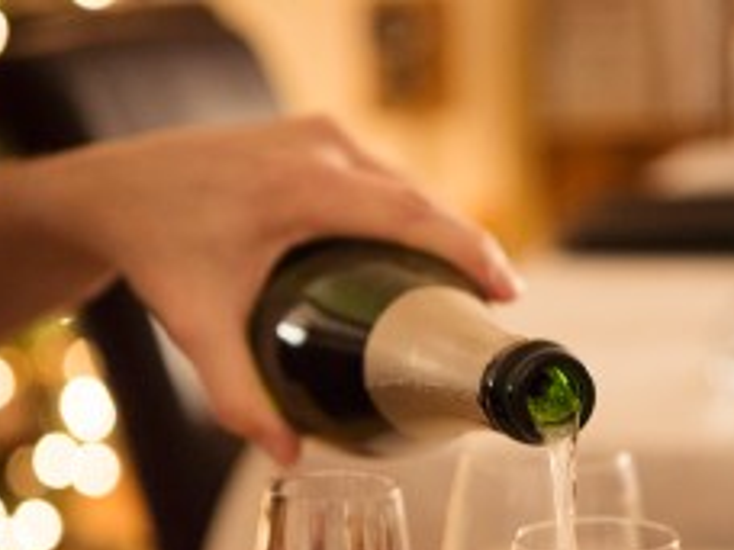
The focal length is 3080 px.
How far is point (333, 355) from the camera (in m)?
0.989
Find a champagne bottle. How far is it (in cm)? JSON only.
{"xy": [404, 352], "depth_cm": 95.1}
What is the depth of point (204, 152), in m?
1.036
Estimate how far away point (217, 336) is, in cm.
101.4
